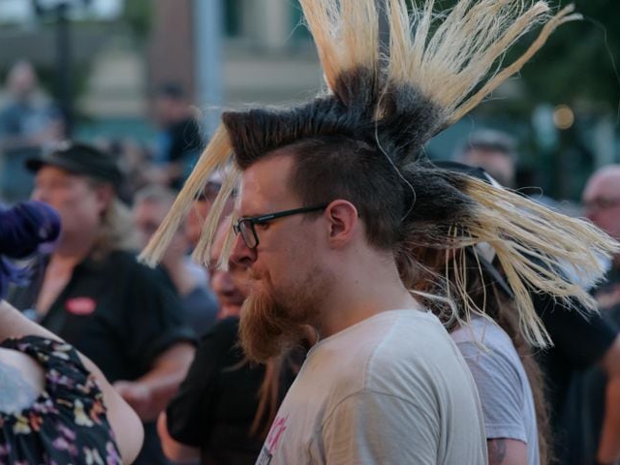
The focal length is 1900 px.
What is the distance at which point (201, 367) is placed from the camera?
247 inches

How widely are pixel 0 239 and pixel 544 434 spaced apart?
1.92 m

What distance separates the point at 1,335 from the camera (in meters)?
4.54

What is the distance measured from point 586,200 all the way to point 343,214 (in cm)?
658

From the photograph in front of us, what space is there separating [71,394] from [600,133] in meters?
34.1

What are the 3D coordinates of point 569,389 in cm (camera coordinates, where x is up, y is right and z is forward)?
(-62, 101, 741)

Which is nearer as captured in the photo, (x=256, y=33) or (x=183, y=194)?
(x=183, y=194)

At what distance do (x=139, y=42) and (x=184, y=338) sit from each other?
108ft

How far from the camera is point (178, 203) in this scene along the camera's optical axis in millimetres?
4223

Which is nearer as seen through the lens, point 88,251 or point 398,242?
point 398,242

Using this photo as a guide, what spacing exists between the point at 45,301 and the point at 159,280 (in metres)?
0.65

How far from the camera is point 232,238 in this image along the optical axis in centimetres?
419

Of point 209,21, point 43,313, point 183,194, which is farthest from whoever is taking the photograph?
point 209,21

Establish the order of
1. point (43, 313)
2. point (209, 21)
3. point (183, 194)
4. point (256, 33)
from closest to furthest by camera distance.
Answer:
point (183, 194) < point (43, 313) < point (209, 21) < point (256, 33)

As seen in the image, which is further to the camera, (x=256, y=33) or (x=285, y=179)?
(x=256, y=33)

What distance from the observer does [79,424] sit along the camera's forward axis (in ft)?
13.6

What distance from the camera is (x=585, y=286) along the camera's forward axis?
516 centimetres

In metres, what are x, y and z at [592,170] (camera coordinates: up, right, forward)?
(1.06, 4.79, 32.18)

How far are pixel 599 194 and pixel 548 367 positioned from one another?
9.21 ft

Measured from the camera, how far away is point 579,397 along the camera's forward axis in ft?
26.4

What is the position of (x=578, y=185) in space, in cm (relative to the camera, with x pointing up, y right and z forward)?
(82, 466, 3288)

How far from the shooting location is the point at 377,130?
153 inches

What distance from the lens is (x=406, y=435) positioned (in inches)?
133
